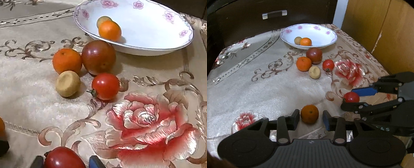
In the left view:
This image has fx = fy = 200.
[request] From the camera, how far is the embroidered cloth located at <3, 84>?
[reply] 22.2 cm
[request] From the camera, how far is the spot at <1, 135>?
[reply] 16.2 cm
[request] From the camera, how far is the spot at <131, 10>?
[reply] 35.5 cm
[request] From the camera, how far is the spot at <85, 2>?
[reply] 32.0 cm
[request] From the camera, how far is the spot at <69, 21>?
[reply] 34.0 cm
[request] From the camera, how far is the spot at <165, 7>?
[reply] 33.8 cm
